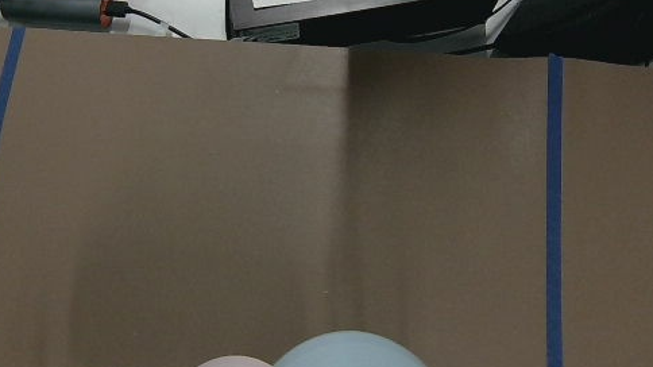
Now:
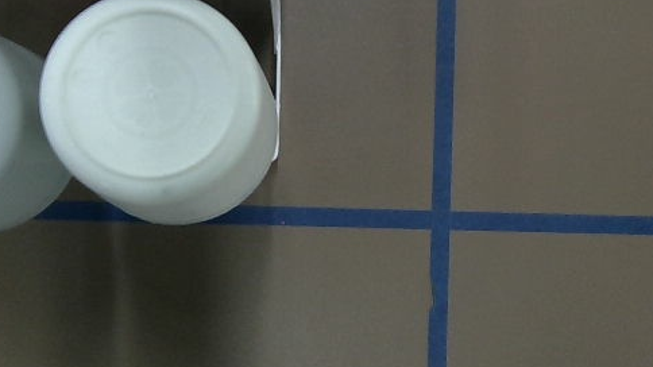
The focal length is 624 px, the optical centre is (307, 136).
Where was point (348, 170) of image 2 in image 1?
out of view
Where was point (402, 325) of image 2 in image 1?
out of view
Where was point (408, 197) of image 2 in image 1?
out of view
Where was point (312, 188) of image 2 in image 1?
out of view
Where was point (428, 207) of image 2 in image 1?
out of view
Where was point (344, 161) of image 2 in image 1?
out of view
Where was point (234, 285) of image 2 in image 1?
out of view
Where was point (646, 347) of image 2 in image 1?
out of view
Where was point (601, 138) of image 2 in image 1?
out of view
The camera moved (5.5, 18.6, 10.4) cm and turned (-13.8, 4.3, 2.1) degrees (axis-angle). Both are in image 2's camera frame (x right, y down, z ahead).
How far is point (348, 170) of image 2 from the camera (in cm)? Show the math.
Match in image 1: out of view, so can't triangulate
Depth ≈ 32.3 cm
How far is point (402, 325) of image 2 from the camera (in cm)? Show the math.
Match in image 1: out of view, so can't triangulate
Depth ≈ 32.2 cm
